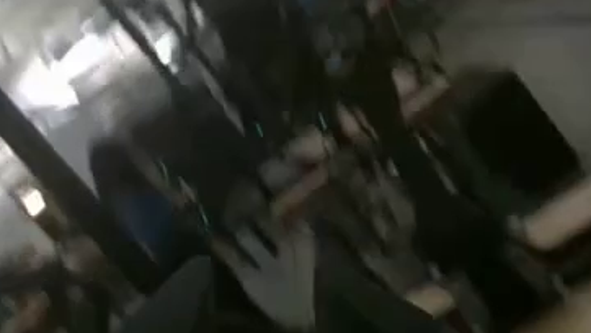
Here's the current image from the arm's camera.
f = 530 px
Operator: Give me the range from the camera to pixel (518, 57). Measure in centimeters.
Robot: 434.5 cm
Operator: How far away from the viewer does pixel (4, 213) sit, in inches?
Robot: 153.2 in
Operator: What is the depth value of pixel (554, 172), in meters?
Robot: 2.503 m
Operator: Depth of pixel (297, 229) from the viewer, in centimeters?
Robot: 207.2 cm
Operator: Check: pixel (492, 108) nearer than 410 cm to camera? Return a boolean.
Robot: true
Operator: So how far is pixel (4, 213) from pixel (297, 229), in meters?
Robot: 2.932 m
